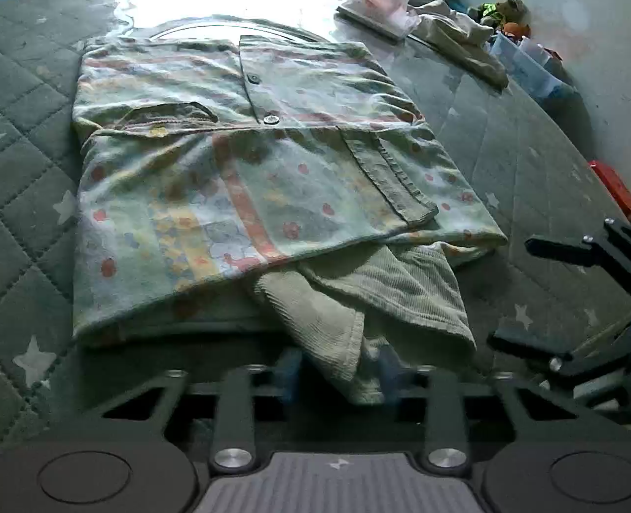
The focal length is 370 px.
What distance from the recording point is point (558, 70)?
1306 millimetres

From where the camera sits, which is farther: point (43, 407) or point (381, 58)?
point (381, 58)

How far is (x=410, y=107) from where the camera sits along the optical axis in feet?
1.140

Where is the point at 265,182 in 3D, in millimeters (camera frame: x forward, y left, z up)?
(218, 31, 45)

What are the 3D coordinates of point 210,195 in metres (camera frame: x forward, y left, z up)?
(0.202, 0.060, 0.034)

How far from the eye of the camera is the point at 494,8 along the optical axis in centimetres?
155.5

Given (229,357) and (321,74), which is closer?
(229,357)

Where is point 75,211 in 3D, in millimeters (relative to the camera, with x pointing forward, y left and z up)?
(184, 144, 27)

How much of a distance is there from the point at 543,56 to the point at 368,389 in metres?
1.792

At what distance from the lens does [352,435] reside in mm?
165

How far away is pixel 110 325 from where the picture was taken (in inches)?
5.82

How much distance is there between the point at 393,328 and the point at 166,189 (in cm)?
14.7

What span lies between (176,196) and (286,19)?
0.383 metres

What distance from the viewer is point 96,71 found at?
25.4 cm

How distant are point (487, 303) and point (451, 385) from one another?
0.173 metres

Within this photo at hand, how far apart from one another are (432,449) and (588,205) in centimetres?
52.6

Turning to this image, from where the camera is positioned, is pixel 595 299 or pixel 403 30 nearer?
pixel 595 299

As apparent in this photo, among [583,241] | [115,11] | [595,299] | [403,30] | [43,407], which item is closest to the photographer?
[43,407]

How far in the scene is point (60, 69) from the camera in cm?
25.2

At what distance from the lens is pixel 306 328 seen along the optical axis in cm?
15.9

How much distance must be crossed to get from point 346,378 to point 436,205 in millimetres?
156

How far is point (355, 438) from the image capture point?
0.164m

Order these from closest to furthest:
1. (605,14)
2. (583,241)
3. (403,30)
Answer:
(583,241)
(403,30)
(605,14)
